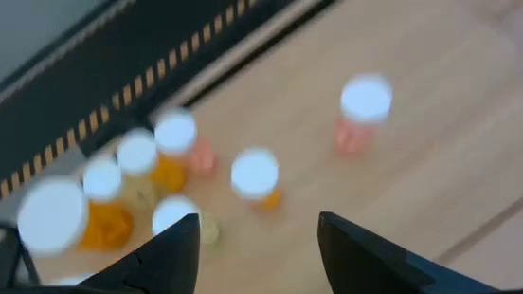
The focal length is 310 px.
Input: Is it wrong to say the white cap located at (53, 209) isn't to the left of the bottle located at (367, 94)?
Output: yes
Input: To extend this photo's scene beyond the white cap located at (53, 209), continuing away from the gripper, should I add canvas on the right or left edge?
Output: left
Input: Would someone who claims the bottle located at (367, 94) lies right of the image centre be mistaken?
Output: no
